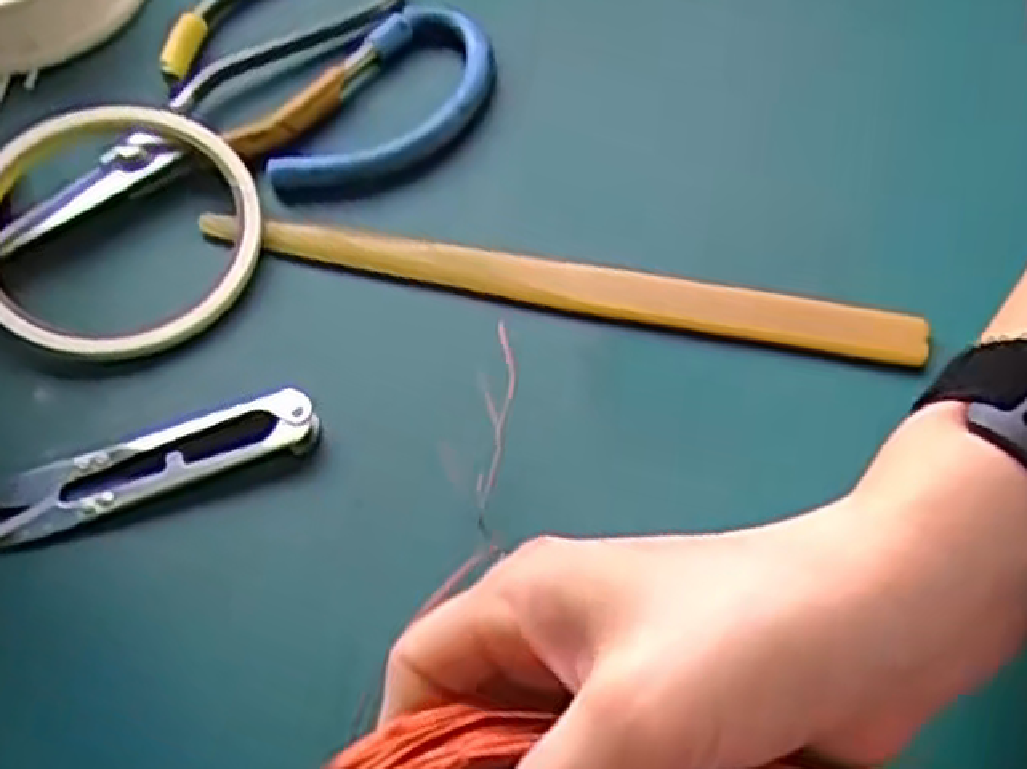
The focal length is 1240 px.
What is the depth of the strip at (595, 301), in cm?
37.9
